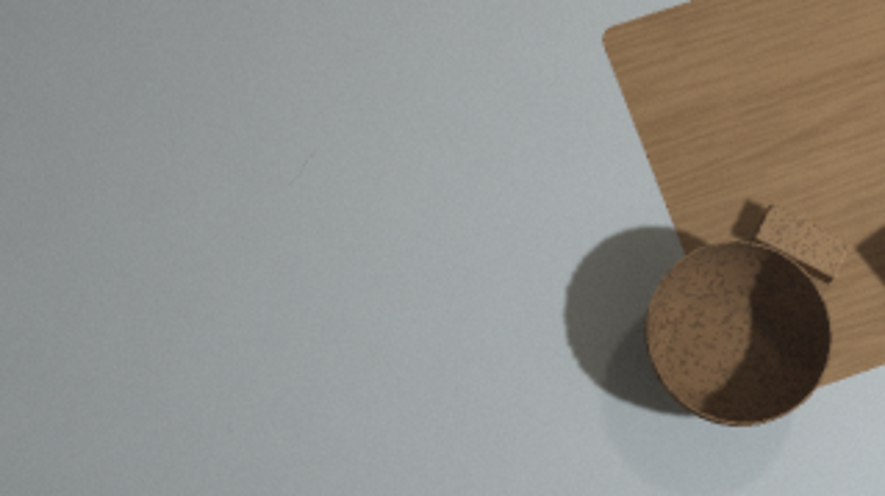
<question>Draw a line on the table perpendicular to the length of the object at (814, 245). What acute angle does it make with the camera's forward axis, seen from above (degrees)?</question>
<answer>28</answer>
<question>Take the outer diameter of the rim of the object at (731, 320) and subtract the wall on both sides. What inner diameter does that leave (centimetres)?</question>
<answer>10.2</answer>
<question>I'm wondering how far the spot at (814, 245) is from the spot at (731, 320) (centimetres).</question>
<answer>6.7</answer>
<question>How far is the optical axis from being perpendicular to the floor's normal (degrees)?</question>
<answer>77</answer>
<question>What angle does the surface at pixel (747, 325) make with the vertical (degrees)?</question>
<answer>90</answer>
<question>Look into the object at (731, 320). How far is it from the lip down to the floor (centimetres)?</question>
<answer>5.1</answer>
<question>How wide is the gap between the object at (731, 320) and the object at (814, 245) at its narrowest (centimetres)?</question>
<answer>1.7</answer>
